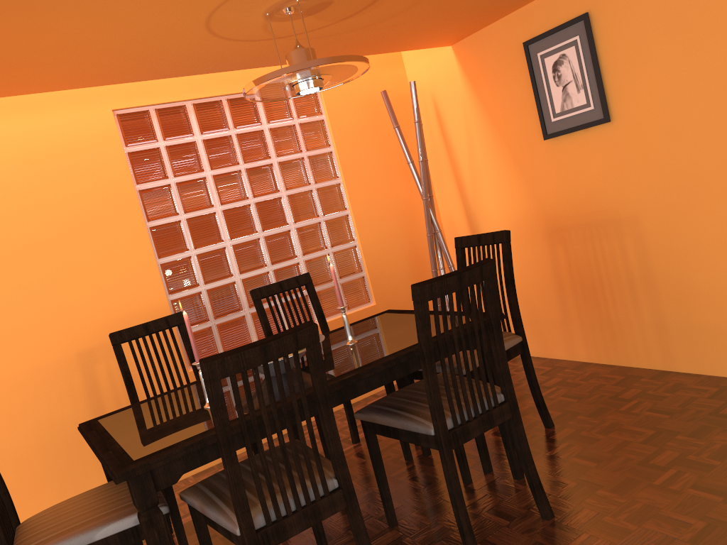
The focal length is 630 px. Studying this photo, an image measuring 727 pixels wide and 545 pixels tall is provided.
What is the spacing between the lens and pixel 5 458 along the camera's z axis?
2.57 m

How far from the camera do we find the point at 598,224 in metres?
2.84

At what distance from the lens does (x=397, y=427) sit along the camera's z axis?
1.84 m

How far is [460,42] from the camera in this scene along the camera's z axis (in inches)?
128

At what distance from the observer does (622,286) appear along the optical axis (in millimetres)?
2822

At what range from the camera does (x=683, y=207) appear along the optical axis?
8.16 ft

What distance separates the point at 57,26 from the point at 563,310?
97.8 inches

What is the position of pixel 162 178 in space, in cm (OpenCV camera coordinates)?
(-94, -44, 295)

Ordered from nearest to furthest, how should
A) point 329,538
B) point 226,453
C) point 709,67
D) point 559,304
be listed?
point 226,453
point 329,538
point 709,67
point 559,304

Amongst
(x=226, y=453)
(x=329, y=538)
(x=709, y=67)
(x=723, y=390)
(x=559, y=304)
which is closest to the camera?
(x=226, y=453)

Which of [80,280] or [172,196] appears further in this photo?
[172,196]

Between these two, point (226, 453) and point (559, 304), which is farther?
point (559, 304)

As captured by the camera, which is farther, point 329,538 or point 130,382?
point 130,382

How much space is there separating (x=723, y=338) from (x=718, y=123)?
2.76 feet

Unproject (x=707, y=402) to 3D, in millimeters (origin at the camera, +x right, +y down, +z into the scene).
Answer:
(1283, 486, 2348)

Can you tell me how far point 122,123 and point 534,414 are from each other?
2.23 m

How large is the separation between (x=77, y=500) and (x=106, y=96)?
1.80 metres

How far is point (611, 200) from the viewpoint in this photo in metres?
2.75

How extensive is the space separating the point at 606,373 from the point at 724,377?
50cm

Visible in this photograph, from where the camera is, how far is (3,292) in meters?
2.59

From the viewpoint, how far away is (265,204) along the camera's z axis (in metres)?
3.21

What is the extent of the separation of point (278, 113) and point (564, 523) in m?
2.35

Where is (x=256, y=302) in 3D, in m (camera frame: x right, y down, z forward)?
(-0.44, 0.13, 2.62)
